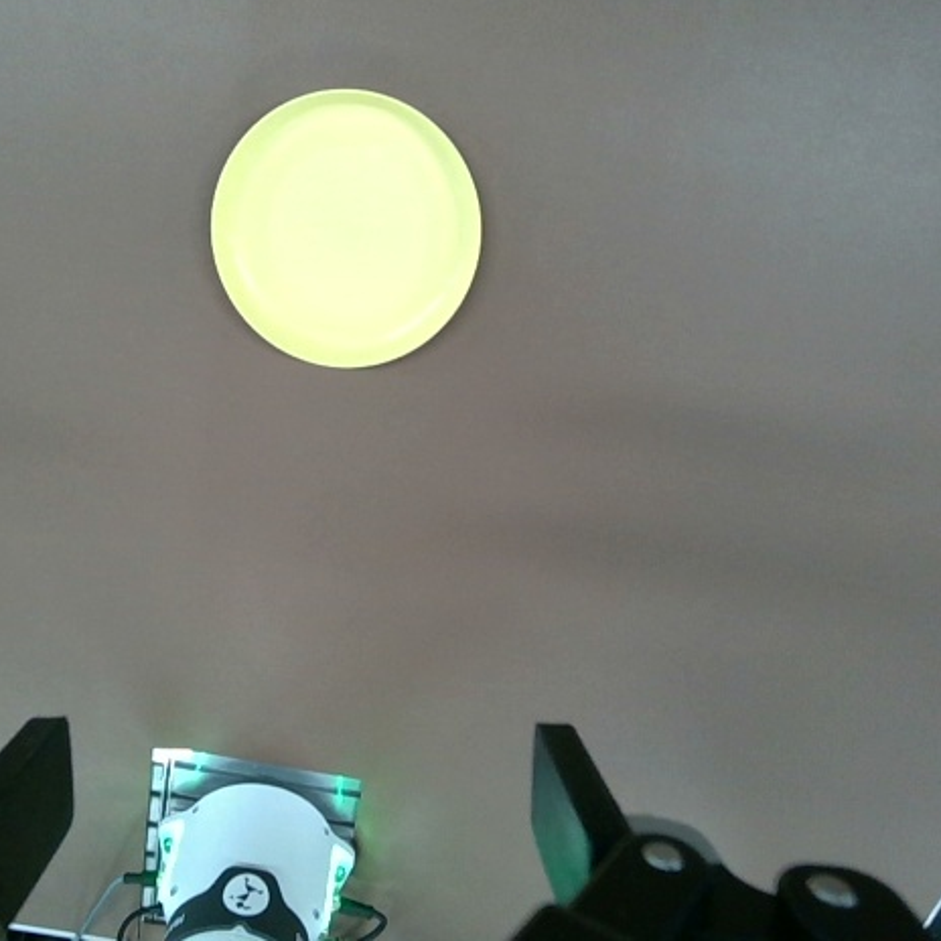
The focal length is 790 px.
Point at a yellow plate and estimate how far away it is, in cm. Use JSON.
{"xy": [345, 201], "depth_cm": 54.2}
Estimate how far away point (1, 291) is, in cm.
57.3
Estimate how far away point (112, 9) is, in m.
0.506
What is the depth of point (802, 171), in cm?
52.4
